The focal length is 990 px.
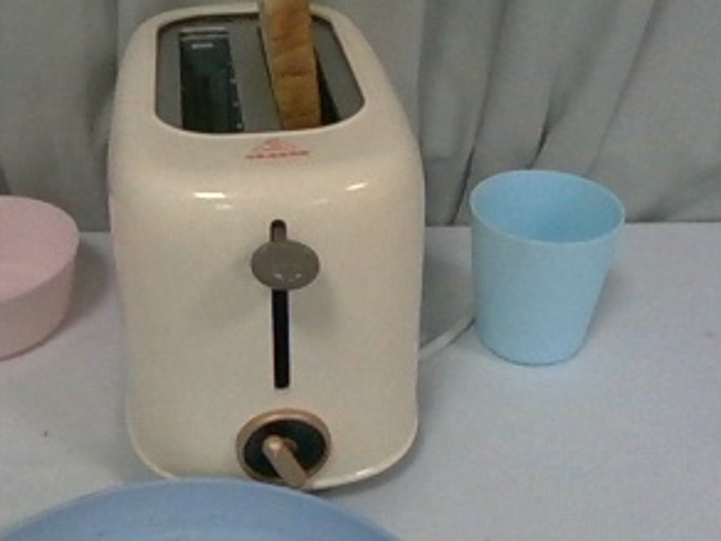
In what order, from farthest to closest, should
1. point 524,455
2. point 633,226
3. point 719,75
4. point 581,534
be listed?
point 633,226 > point 719,75 > point 524,455 > point 581,534

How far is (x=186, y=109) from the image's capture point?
423 millimetres

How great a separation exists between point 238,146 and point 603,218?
0.724 ft

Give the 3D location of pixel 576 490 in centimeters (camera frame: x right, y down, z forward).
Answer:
(9.6, 9.8, 46.0)

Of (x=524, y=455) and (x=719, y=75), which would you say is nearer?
(x=524, y=455)

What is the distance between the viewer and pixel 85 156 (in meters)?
0.568

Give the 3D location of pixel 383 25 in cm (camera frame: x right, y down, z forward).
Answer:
(1.2, -13.2, 53.0)

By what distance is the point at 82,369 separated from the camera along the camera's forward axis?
0.509 m

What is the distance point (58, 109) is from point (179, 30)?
9.9cm

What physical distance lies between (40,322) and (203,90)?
0.161m

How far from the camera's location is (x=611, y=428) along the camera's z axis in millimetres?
497

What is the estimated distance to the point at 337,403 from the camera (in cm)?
40.7

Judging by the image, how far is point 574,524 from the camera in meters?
0.443

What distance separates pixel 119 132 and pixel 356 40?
0.476 feet

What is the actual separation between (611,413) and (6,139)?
365mm

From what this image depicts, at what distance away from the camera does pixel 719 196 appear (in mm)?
653

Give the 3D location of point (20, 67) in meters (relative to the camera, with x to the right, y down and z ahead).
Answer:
(-0.188, -0.112, 0.524)

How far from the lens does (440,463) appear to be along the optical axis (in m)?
0.469

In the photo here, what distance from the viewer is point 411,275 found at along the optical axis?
15.71 inches

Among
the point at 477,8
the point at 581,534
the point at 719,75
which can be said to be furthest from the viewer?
the point at 719,75

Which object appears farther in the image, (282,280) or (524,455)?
(524,455)

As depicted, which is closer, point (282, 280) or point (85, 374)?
point (282, 280)

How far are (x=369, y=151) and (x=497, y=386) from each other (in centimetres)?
18.5
